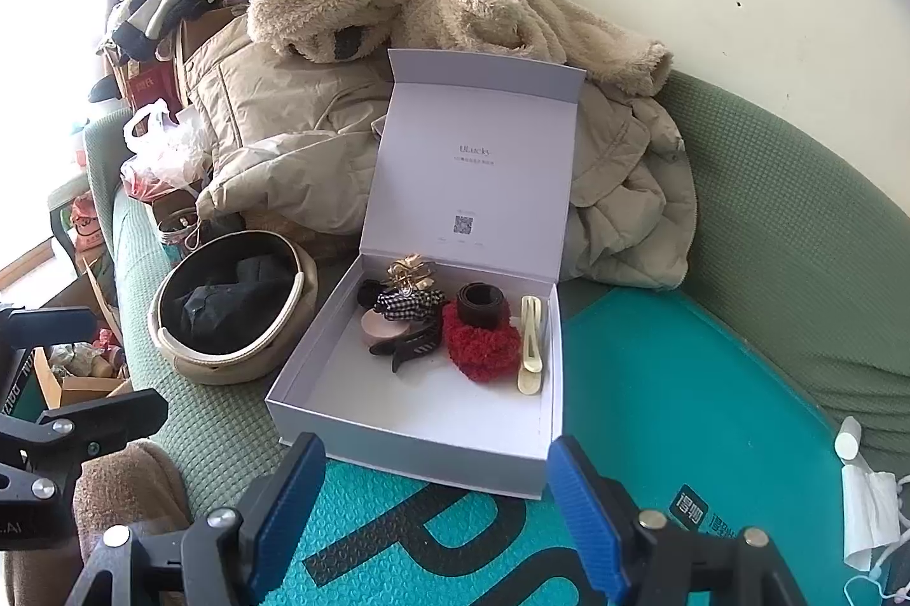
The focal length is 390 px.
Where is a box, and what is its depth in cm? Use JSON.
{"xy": [471, 183], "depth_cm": 41.2}
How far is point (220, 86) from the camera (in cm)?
40.6
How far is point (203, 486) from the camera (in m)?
0.278
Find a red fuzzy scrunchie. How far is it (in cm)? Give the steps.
Location: (486, 356)
Endpoints: (445, 342), (521, 342)
Apparent size = 521 - 445 = 76 px
Actual size ≈ 7.1 cm
Distance = focal length × actual size / apparent size = 390 × 7.1 / 76 = 36.4 cm
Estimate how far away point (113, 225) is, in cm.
68.7
